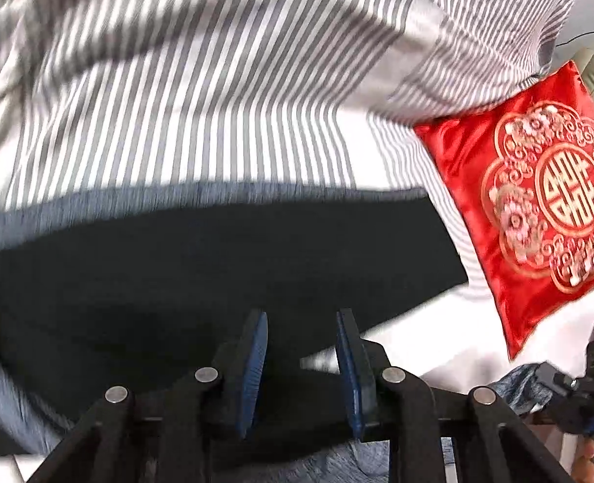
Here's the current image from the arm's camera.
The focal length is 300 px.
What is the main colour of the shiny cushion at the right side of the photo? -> Red
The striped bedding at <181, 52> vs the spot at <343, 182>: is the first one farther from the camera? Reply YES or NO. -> NO
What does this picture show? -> A gripper with two fingers is held over a dark piece of fabric lying on striped bedding, with a shiny decorated cushion to the right.
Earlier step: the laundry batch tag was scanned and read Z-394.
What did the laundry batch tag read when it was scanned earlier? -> Z-394
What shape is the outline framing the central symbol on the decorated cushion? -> Round
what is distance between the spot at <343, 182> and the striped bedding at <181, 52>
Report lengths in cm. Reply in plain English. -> Close to 21.1 cm.
